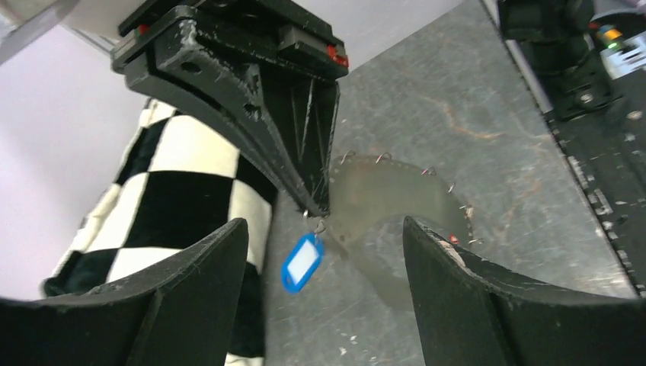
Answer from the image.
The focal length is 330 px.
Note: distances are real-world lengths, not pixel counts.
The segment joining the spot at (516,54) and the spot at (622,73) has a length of 14.8 centimetres.
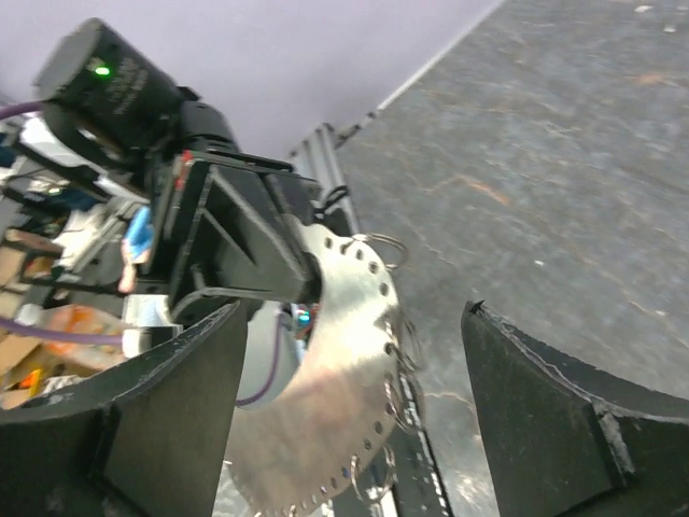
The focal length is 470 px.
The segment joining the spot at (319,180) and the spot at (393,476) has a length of 44.0 centimetres.
